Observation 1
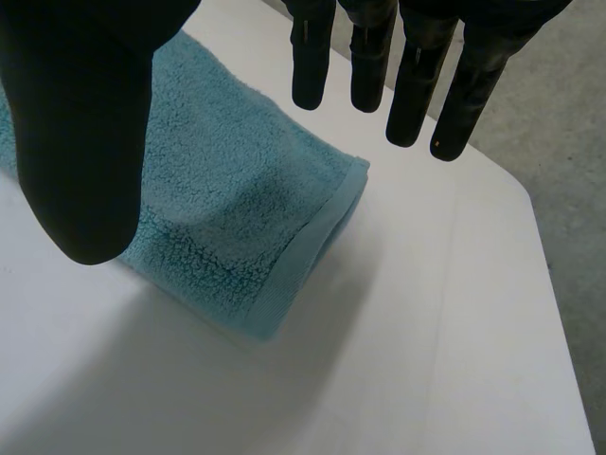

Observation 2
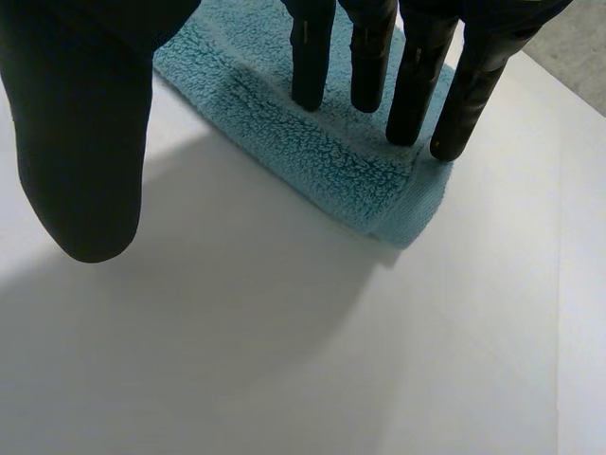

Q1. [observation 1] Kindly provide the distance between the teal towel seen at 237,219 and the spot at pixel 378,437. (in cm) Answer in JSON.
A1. {"value_cm": 12.9}

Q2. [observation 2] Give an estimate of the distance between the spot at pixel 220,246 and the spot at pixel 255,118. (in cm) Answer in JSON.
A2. {"value_cm": 5.9}

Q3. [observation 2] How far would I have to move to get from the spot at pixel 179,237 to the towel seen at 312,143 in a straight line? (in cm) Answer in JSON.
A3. {"value_cm": 6.5}

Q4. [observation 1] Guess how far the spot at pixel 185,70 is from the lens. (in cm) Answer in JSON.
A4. {"value_cm": 27.9}

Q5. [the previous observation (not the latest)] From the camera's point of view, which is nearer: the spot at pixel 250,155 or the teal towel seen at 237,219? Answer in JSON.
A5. {"value": "teal towel seen at 237,219"}

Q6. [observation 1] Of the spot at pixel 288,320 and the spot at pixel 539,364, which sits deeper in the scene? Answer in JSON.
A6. {"value": "spot at pixel 539,364"}

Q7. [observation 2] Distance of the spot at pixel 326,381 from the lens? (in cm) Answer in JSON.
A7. {"value_cm": 12.3}

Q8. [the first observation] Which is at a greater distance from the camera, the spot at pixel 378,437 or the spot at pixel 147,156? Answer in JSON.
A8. {"value": "spot at pixel 147,156"}

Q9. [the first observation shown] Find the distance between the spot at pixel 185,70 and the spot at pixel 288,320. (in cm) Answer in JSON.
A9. {"value_cm": 20.3}

